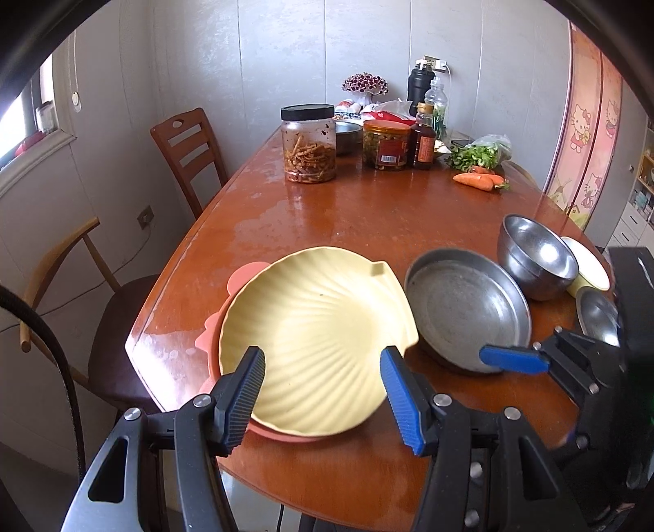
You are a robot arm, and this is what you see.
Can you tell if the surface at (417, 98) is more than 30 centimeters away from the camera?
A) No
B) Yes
B) Yes
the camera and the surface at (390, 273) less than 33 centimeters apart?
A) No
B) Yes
B) Yes
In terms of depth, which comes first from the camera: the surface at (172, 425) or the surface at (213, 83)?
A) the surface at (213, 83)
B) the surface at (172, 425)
B) the surface at (172, 425)
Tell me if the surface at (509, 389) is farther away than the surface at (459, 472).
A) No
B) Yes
B) Yes
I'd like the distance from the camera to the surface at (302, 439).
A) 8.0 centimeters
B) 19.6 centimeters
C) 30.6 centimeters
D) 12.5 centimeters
D) 12.5 centimeters
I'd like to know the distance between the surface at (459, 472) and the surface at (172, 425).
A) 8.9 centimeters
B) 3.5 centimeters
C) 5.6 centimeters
A) 8.9 centimeters
